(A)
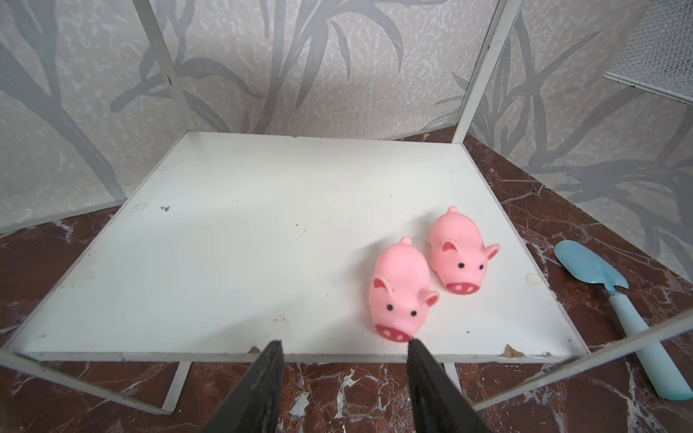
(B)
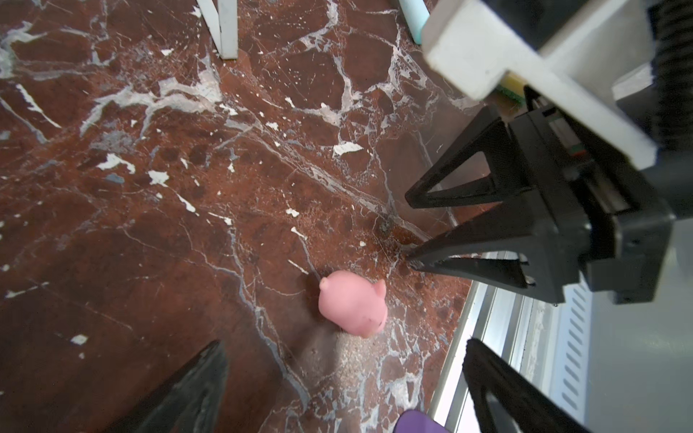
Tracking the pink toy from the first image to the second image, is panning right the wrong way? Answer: Yes
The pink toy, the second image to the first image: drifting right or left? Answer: Right
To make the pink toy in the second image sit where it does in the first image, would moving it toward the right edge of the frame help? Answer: Yes
